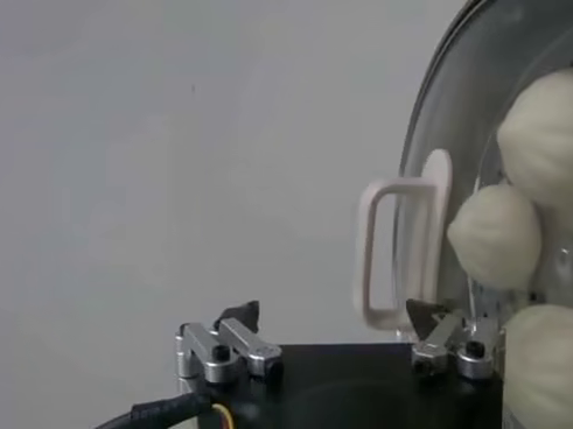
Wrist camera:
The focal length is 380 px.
Please tell me the depth of pixel (215, 225) as seen from the camera. In cm, please. Round it. Write numbers in words.
=> Fifty-four centimetres
Does pixel (360, 26) lie beyond 62 centimetres of the camera?
=> Nope
Give the 3D distance separating pixel (320, 187) and pixel (197, 162). In cm, please. Round it. Write numbers in words.
=> Seventeen centimetres
Estimate the true distance between pixel (360, 26) and pixel (215, 225). In cm, please. Round it. Write numbers in words.
=> Thirty-three centimetres
Not the pixel distance, the real one: how far is pixel (320, 82) from pixel (117, 157) (cm)? Round it. Write numbers in words.
=> Twenty-nine centimetres
What distance separates pixel (14, 156) from the camera (cm)? Round it. Write numbers in words.
=> Fifty-four centimetres
